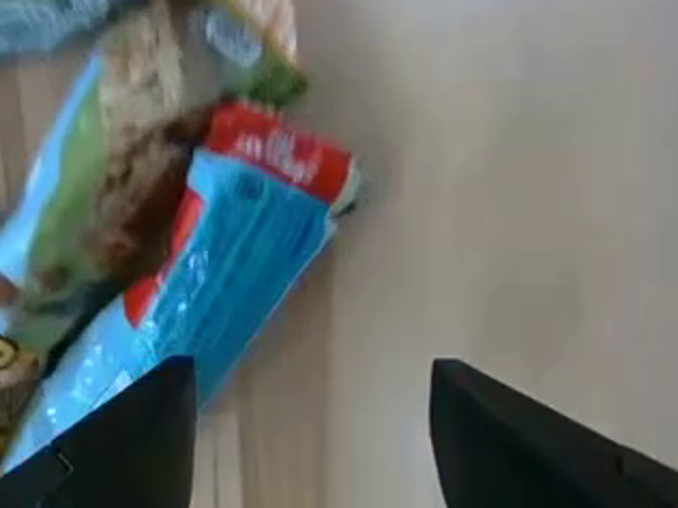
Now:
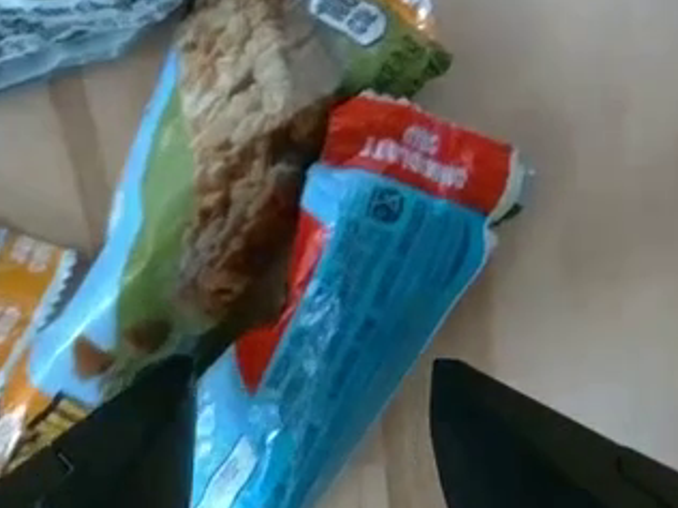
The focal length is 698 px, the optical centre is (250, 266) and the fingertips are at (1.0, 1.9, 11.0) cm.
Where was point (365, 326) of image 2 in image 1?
[229, 280]
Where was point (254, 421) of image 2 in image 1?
[134, 353]
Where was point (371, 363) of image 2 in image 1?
[232, 309]
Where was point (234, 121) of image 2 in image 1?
[140, 111]
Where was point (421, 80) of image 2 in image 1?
[285, 97]
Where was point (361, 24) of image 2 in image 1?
[242, 49]
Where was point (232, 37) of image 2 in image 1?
[144, 46]
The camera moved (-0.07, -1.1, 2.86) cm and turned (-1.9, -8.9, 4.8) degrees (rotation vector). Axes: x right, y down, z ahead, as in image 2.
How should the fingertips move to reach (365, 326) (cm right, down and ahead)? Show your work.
In image 1: (229, 280)
Lens distortion: small
Without the rotation = (229, 280) rotated by (1.9, 8.9, -4.8) degrees = (338, 254)
Disparity in y = 254 − 326 = -72 px
Pixels from centre = 254 − 266 = -12 px
Depth = (focal length × move down − pixels from centre × move ahead) / disparity = (698 × (-1.1) − (-12) × 2.86) / (-72) = (-767.8 − (-34.32)) / (-72) = -733.48 / (-72) = 10.2 cm
Right of the camera = (x − centre x) × depth / focal length = (365 − 250) × 10.2 / 698 = 1.7 cm
Down from the camera = (y − centre y) × depth / focal length = (326 − 266) × 10.2 / 698 = 0.9 cm
From the fingertips = (right, down, depth) − fingertips = (1.7, 0.9, 10.2) − (1.0, 1.9, 11.0) = (0.7, -1.0, -0.8) cm
Is that point where the fingertips would close? maybe
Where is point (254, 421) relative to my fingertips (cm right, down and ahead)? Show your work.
In image 1: (134, 353)
Lens distortion: small
Without the rotation = (134, 353) rotated by (1.9, 8.9, -4.8) degrees = (250, 333)
Disparity in y = 333 − 421 = -88 px
Pixels from centre = 333 − 266 = 67 px
Depth = (focal length × move down − pixels from centre × move ahead) / disparity = (698 × (-1.1) − 67 × 2.86) / (-88) = (-767.8 − 191.62) / (-88) = -959.42 / (-88) = 10.9 cm
Right of the camera = (x − centre x) × depth / focal length = (254 − 250) × 10.9 / 698 = 0.1 cm
Down from the camera = (y − centre y) × depth / focal length = (421 − 266) × 10.9 / 698 = 2.4 cm
From the fingertips = (right, down, depth) − fingertips = (0.1, 2.4, 10.9) − (1.0, 1.9, 11.0) = (-0.9, 0.5, -0.1) cm
Is that point where the fingertips would close? yes
